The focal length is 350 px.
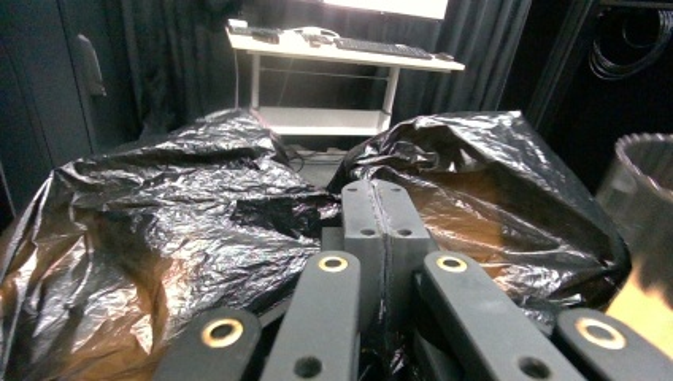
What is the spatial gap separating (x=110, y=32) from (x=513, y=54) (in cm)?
172.8

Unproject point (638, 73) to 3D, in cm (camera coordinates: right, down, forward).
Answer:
(103.8, -40.5, 117.8)

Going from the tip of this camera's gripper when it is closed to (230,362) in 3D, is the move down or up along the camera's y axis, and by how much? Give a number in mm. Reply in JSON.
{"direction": "down", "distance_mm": 18}

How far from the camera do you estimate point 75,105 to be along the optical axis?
1125 mm

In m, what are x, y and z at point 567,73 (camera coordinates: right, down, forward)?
(0.880, -0.449, 1.306)

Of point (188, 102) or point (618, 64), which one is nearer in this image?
point (618, 64)

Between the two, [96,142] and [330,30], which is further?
[330,30]

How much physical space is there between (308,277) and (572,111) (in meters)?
1.66

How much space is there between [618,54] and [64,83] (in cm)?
188.2

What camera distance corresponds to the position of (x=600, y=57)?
1259mm

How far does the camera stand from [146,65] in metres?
1.74

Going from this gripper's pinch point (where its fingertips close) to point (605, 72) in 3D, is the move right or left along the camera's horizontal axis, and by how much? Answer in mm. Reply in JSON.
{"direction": "right", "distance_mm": 975}

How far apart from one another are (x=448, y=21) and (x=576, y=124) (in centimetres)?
105.8

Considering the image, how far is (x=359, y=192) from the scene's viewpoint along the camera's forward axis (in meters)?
0.10

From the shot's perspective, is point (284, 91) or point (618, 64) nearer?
point (618, 64)

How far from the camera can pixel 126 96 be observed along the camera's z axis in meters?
1.73

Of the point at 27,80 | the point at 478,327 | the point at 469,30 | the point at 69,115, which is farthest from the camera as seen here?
the point at 469,30

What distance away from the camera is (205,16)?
1667 mm

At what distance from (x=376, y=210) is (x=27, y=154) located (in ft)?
4.46

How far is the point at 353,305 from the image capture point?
0.06m

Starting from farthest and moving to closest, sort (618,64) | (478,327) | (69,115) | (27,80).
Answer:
(618,64)
(69,115)
(27,80)
(478,327)

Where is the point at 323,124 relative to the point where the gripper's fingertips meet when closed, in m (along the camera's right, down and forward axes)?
(-0.087, -0.373, 1.775)

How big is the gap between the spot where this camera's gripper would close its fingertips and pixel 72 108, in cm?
136.5

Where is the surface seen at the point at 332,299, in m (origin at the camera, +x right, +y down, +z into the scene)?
(-0.001, 0.019, 0.062)

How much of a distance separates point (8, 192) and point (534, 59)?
6.022 feet

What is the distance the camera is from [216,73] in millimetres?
1797

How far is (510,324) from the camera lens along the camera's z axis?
5.4 cm
